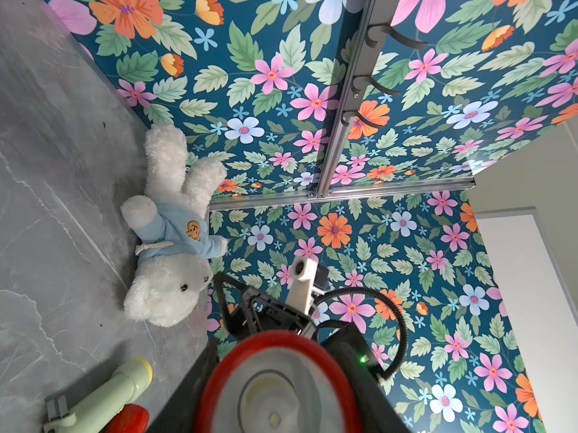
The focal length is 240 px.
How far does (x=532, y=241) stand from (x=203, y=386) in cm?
124.2

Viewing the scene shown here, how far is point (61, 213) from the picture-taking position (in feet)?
0.86

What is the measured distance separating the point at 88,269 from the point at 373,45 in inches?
17.79

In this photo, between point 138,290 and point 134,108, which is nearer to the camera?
point 138,290

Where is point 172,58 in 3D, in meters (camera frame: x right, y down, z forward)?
(-0.175, -0.222, 0.359)

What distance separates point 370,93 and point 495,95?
248 mm

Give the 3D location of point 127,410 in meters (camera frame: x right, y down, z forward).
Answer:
(-0.208, 0.235, 0.303)

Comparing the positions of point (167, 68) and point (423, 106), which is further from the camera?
point (423, 106)

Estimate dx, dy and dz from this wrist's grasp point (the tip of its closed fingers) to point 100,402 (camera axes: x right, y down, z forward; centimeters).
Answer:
(-20.7, 14.4, 16.7)

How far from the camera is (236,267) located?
85.0 centimetres

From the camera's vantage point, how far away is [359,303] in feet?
2.62

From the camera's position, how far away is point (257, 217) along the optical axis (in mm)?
902

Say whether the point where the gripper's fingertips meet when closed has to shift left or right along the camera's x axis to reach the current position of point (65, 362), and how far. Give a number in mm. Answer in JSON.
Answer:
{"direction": "left", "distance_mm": 240}

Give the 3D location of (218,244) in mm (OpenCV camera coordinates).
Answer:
(-147, 54, 496)

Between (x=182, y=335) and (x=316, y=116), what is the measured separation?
55.0 centimetres

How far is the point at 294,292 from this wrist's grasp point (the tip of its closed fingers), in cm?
21.9

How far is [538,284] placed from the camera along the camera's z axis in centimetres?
87.6

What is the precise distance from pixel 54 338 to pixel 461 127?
0.78 meters

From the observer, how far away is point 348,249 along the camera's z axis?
0.85 m

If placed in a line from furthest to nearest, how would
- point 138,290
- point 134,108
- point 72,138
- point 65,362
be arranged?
point 134,108 → point 138,290 → point 72,138 → point 65,362

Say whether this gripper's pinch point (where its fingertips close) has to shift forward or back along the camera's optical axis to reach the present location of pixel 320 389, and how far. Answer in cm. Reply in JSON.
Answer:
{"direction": "back", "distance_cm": 2.4}

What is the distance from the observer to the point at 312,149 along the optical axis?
0.62 m

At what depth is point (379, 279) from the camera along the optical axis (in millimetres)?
818

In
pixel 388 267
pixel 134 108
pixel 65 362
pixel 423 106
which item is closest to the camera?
pixel 65 362

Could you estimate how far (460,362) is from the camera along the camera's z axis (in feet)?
2.45

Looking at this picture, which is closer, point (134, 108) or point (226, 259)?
point (134, 108)

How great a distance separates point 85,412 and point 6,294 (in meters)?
0.14
